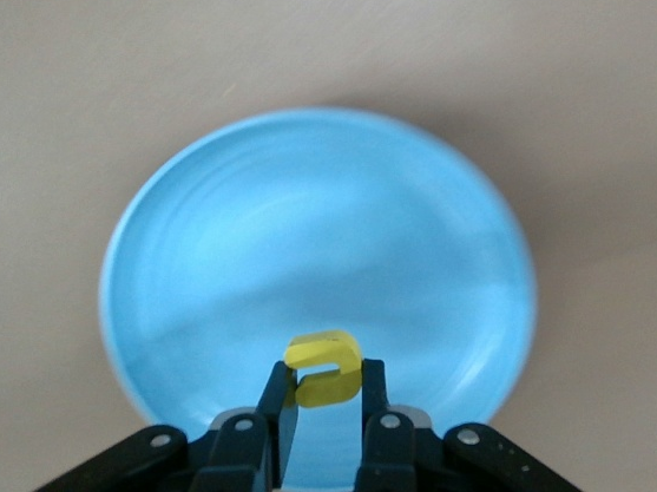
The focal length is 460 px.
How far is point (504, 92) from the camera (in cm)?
20.6
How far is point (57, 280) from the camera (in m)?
0.23
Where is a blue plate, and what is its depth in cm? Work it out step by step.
Pixel: (301, 221)
Endpoints: (103, 276), (531, 266)
Apparent size = sqrt((531 - 103)^2 + (276 - 266)^2) = 428 px
True size: about 19.1 cm
Depth = focal length * true size / apparent size = 460 * 19.1 / 428 = 20.5 cm
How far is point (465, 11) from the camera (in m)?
0.20
